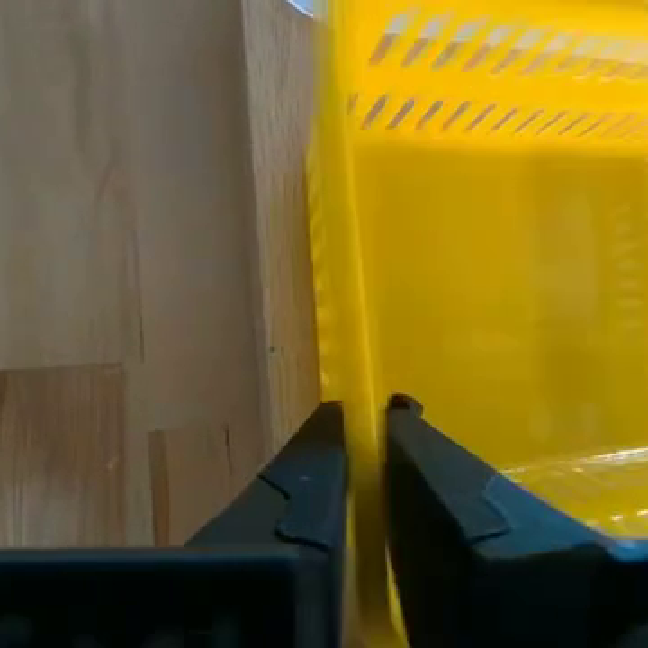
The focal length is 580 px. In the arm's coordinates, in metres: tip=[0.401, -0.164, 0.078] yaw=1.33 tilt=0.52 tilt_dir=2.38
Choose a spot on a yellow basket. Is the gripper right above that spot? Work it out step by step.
Yellow basket: pixel (593, 173)
Spot straight below the gripper: (270, 405)
Error right in the image ≈ 0.123 m
Error up in the image ≈ 0.088 m
Image right, in the arm's axes = (cos(yaw), sin(yaw)) = (cos(1.33), sin(1.33)) = (0.238, 0.971)
Image up, in the arm's axes = (-sin(yaw), cos(yaw)) = (-0.971, 0.238)
Move = error right × image right + error up × image up = 0.123 × (0.238, 0.971) + 0.088 × (-0.971, 0.238) = (-0.056, 0.140) m
Target = tip + move = (0.401, -0.164) + (-0.056, 0.140) = (0.345, -0.024) m
Distance to move = √((-0.056)² + 0.140²) = 0.151 m
Lined up (within 0.02 m)? 0.151 ≥ 0.02, so no
